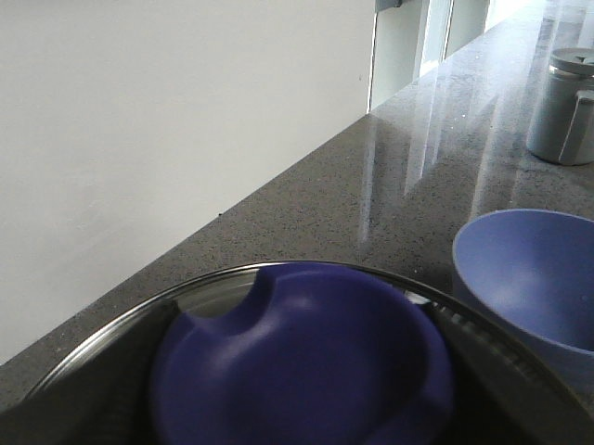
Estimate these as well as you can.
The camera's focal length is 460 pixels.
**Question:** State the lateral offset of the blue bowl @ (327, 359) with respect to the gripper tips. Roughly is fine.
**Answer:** right by 7 millimetres

